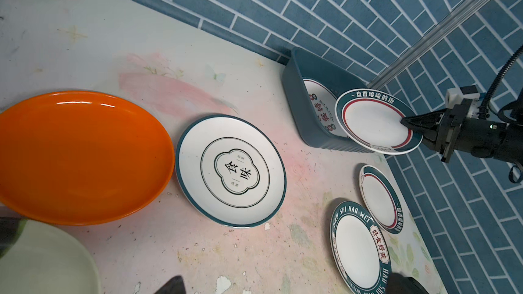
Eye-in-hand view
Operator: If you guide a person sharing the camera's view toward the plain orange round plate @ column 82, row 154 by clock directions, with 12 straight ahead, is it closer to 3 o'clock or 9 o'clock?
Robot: 9 o'clock
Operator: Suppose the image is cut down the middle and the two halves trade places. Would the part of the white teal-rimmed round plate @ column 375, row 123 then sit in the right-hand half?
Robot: no
